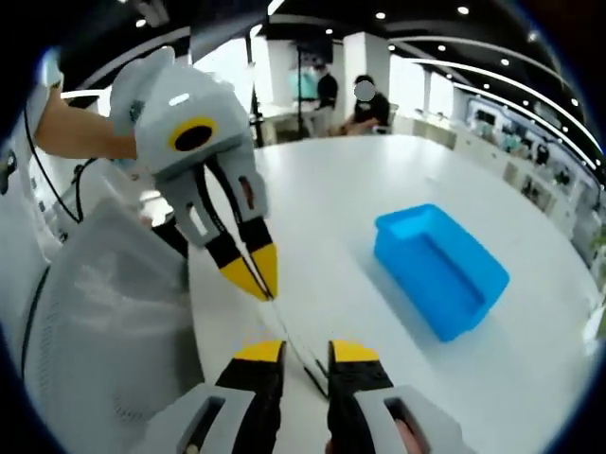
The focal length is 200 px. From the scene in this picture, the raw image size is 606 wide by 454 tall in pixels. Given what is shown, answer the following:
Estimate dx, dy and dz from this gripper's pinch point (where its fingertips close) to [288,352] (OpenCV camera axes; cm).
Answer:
(-2.1, 4.9, 5.3)

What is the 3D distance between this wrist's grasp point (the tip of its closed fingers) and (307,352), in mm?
72

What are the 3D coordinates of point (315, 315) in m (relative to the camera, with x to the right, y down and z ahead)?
(0.011, 0.081, 0.210)

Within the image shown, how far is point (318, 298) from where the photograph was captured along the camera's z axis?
226 millimetres

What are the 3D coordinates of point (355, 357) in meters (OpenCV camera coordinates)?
(0.024, 0.055, 0.082)

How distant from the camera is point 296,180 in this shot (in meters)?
0.452

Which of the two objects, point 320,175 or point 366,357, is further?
point 320,175

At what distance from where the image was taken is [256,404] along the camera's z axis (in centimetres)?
4.9

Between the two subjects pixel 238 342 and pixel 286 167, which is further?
pixel 286 167

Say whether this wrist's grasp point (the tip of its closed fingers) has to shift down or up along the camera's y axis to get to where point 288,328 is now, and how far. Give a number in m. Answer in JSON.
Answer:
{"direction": "down", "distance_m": 0.030}

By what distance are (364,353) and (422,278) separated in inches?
5.61

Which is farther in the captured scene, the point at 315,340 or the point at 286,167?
the point at 286,167

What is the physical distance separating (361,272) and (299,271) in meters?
0.079

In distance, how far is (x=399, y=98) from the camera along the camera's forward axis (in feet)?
10.863

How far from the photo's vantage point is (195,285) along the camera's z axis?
0.789 feet

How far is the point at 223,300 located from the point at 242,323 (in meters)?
0.043

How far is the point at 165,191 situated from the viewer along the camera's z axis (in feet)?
0.403

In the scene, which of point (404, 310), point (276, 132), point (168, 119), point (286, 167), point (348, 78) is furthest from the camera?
point (348, 78)

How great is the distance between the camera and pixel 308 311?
0.214m

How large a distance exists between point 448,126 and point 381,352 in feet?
10.764

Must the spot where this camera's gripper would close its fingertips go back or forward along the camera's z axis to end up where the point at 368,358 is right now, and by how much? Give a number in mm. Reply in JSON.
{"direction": "back", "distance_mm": 46}

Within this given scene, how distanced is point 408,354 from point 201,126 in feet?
0.851

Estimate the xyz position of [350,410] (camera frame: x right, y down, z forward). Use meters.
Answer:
(0.015, 0.058, 0.049)

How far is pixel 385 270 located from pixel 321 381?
160 millimetres

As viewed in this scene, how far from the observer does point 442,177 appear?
1.588 feet

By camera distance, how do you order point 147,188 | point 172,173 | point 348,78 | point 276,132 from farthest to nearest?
point 348,78
point 276,132
point 147,188
point 172,173

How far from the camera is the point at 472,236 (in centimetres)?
20.4
